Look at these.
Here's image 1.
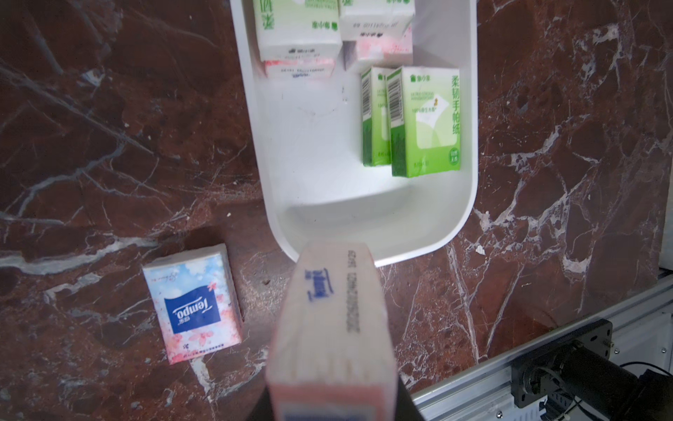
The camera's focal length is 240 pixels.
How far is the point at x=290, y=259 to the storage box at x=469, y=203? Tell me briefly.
Straight line: 0.160 m.
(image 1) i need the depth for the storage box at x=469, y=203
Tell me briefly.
That's 0.188 m.
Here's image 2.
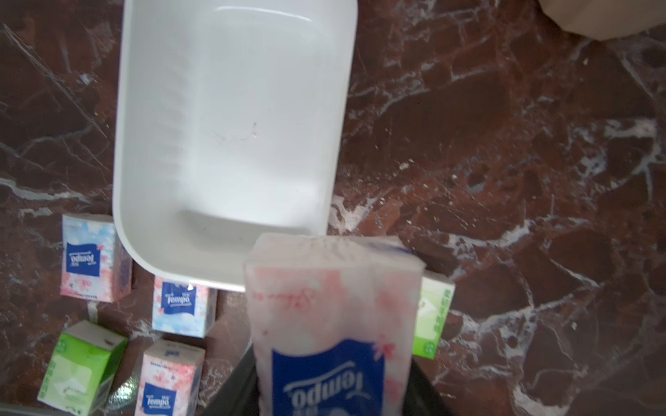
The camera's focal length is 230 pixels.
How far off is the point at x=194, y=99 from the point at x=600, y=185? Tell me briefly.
Close to 0.416 m.
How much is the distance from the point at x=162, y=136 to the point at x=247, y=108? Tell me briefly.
Roughly 0.078 m.
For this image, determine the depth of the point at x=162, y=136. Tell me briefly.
Looks like 0.205 m.
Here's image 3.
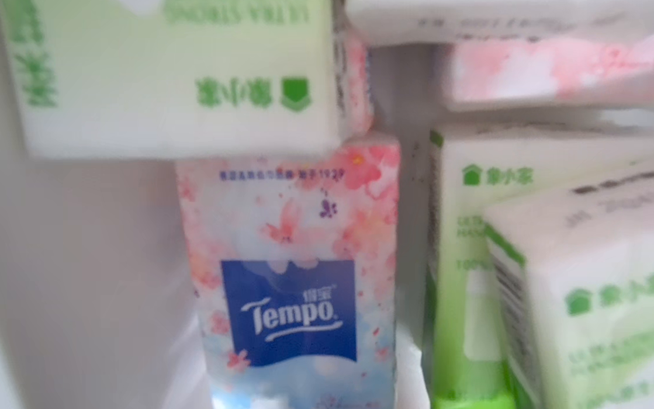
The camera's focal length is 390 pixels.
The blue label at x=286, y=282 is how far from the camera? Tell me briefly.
Maybe 0.097 m.
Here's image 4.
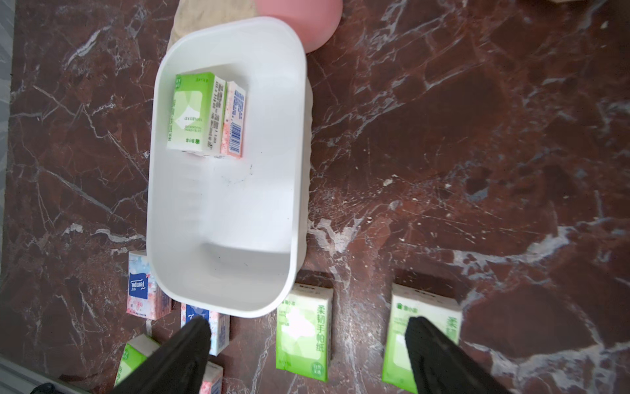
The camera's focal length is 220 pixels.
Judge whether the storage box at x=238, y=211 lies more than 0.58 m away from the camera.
Nope.
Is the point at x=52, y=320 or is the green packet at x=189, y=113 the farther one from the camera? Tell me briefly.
The point at x=52, y=320.
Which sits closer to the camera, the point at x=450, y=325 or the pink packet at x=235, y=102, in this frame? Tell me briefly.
The point at x=450, y=325 sits closer.
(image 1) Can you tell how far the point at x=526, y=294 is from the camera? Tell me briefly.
0.323 m.
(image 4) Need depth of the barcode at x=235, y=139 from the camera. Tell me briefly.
Approximately 0.249 m.
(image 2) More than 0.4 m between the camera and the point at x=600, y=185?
Nope.
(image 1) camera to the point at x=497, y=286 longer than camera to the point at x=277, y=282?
Yep.
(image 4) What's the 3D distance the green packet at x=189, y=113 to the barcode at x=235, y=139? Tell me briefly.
Looks like 0.049 m.
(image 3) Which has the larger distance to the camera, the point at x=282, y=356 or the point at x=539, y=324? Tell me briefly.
That would be the point at x=282, y=356.
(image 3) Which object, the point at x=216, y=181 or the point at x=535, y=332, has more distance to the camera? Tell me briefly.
I think the point at x=216, y=181.
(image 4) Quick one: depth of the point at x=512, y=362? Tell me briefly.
About 0.187 m from the camera.
